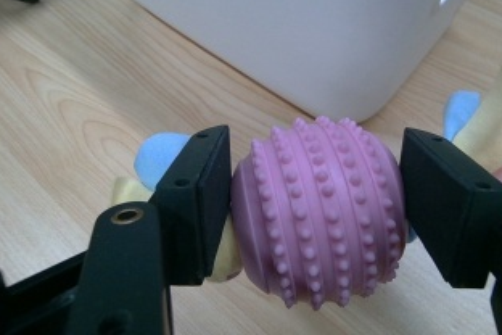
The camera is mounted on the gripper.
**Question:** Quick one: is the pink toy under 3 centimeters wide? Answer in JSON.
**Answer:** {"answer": false}

